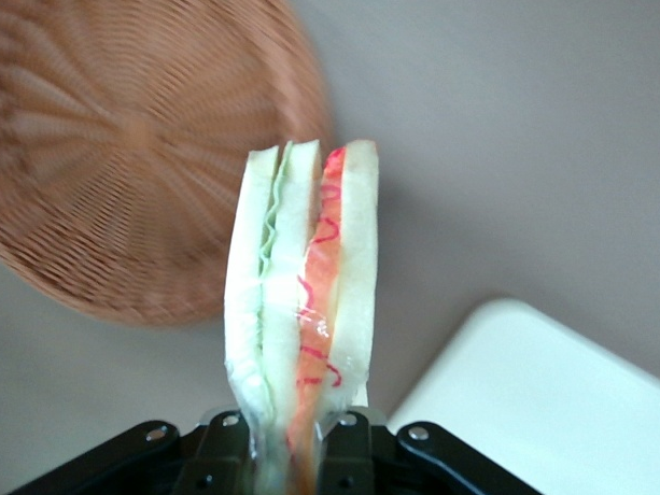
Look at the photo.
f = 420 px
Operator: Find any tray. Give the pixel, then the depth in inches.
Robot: (546, 398), 14.9 inches
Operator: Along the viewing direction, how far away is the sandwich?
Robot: About 4.8 inches.
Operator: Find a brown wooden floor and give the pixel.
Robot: Brown wooden floor not visible.
